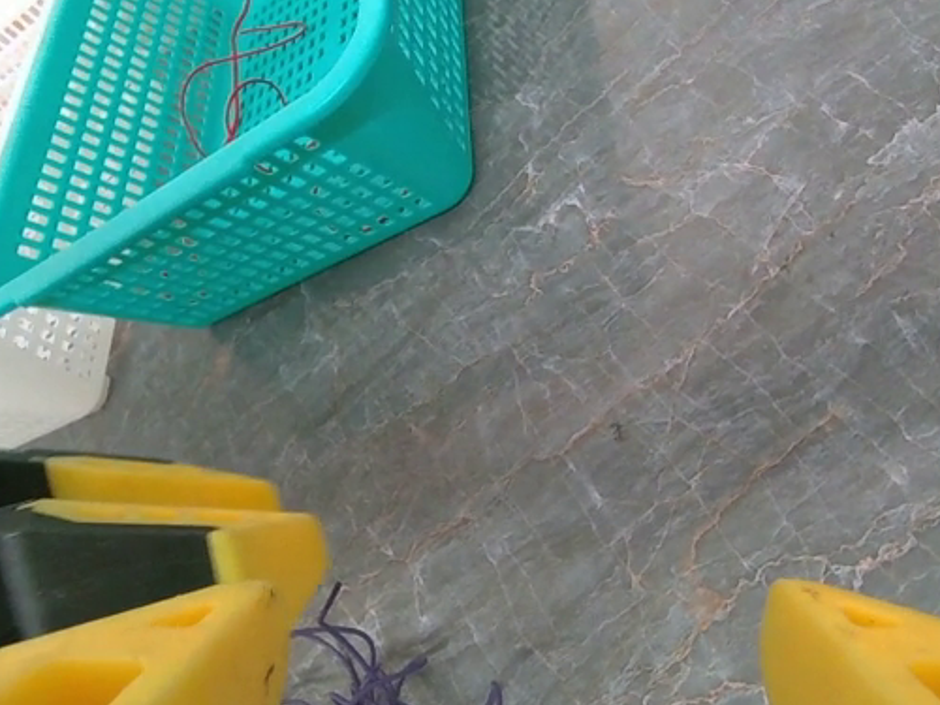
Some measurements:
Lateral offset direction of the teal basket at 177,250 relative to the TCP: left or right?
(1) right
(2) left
(2) left
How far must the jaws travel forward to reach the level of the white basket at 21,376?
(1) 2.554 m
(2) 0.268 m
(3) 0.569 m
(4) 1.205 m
(2) 0.268 m
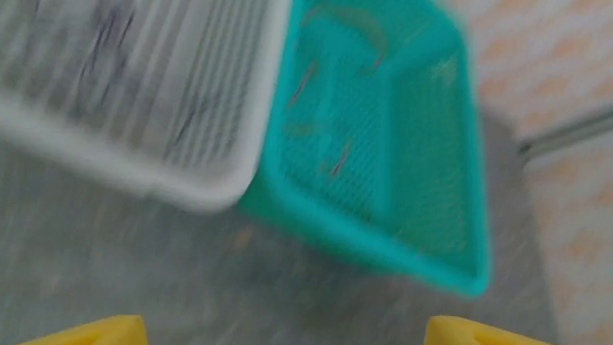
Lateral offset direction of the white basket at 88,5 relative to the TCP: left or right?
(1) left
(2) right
(1) left
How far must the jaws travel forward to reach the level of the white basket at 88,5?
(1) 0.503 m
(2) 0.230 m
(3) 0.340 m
(3) 0.340 m
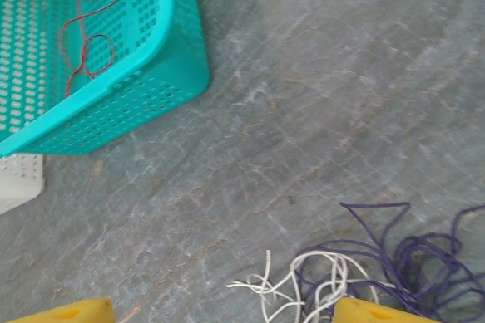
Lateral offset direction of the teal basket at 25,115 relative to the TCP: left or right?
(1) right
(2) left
(2) left
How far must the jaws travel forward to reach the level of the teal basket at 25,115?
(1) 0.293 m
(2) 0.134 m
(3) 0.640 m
(1) 0.293 m
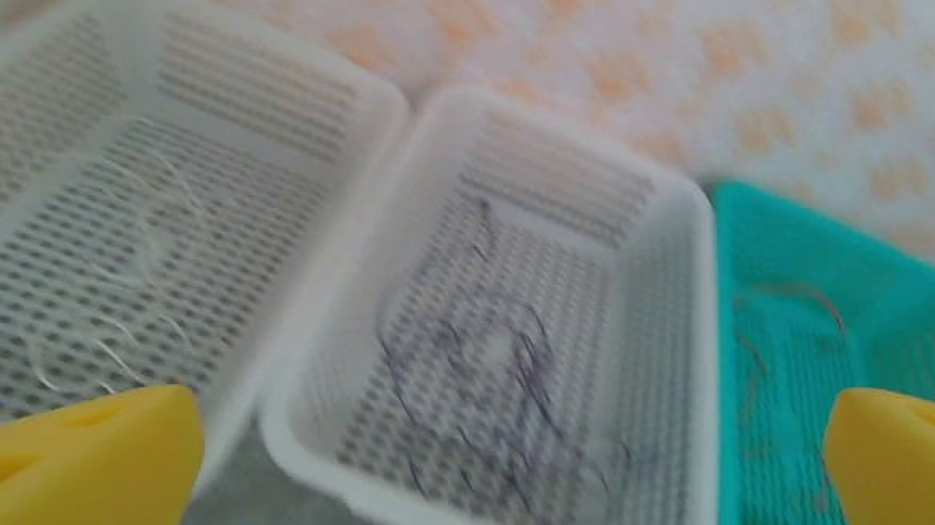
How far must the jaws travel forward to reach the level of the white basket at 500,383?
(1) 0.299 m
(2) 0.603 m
(1) 0.299 m
